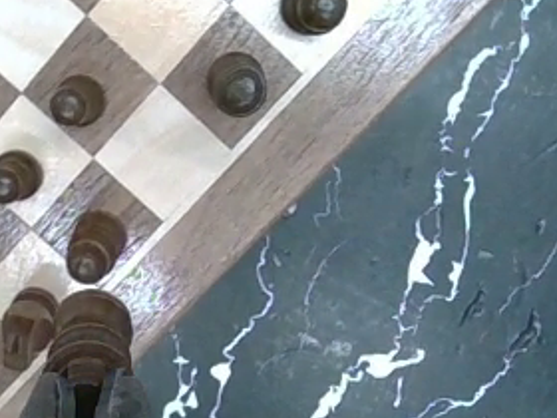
Input: Estimate how far from the lens the point at (x=225, y=168) is.
1) 60.6 cm
2) 90.8 cm
3) 27.0 cm
4) 40.5 cm
Output: 3
Input: In this picture, how far from the camera is the point at (x=174, y=373)?
1) 30.7 cm
2) 52.0 cm
Output: 1
Input: Say the depth of the point at (x=203, y=74).
1) 3.2 cm
2) 26.4 cm
3) 6.5 cm
4) 13.1 cm
Output: 2
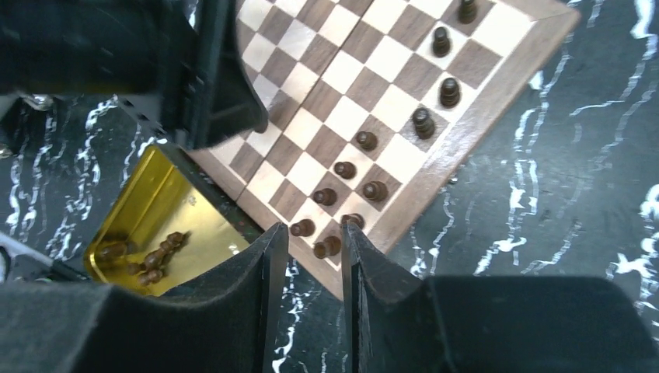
Input: Estimate how far from the lens the point at (x=483, y=99) is.
1) 48.6 cm
2) 25.8 cm
3) 91.5 cm
Output: 2
Input: In this picture, how far from the camera is the point at (x=433, y=123)?
1) 51.3 cm
2) 12.9 cm
3) 25.8 cm
Output: 3
Input: Say the depth of the point at (x=504, y=142).
1) 27.4 cm
2) 50.8 cm
Output: 1
